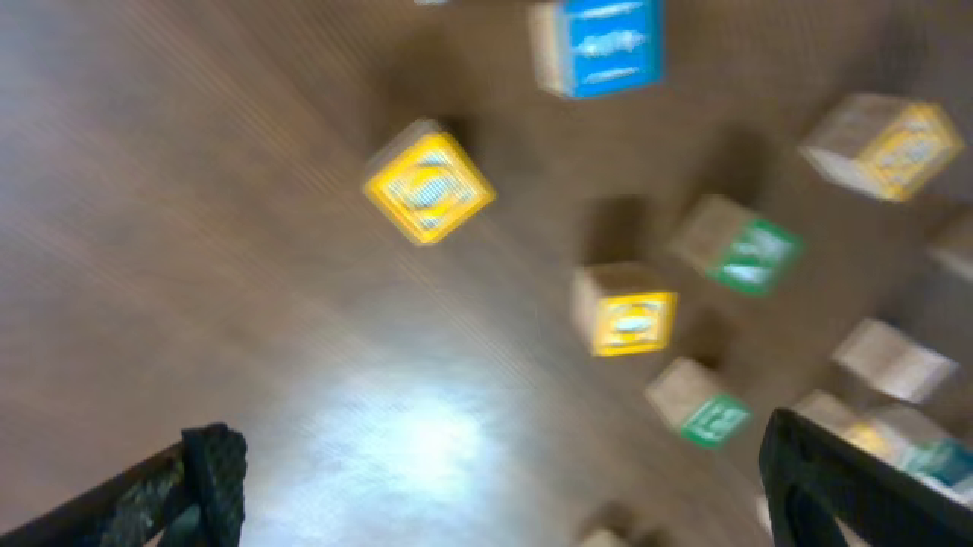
fingertips to the wooden letter block at <624, 301>, forward component along the gripper's axis only? I need it in inches. Digits only. Answer: 4.3
Checking alignment with the wooden letter block at <624, 301>: does the arm go left or right? Answer: right
